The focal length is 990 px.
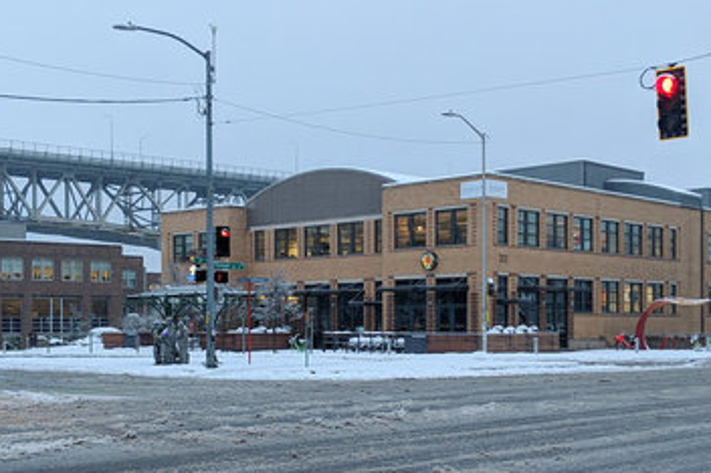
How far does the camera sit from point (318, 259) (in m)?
60.8

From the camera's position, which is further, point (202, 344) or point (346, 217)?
point (346, 217)

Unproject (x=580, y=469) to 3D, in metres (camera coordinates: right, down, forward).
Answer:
(2.28, 2.37, 10.16)

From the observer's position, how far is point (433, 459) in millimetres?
10817

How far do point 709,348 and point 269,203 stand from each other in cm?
2772

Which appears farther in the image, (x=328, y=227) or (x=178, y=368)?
(x=328, y=227)

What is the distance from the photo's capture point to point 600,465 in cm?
1046

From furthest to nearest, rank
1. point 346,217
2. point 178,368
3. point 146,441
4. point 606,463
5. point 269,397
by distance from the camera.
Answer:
point 346,217 > point 178,368 > point 269,397 > point 146,441 > point 606,463

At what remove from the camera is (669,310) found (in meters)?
64.3

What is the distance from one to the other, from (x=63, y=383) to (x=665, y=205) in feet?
154

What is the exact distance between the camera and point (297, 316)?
193 ft

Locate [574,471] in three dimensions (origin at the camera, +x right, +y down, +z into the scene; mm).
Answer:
(2189, 2359, 10020)

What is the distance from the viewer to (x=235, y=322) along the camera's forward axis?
5640 cm

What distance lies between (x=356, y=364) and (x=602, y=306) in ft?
88.0

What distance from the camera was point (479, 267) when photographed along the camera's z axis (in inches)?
2038

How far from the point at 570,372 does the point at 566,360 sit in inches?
393

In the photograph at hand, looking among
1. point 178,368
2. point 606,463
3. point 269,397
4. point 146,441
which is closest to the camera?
point 606,463

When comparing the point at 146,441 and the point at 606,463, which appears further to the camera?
the point at 146,441

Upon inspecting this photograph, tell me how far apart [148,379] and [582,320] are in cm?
3370

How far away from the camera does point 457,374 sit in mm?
29936

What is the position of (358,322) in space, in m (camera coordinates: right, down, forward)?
(0.16, 5.09, 58.74)

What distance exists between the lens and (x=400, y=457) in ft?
36.0

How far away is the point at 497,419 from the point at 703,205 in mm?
60570
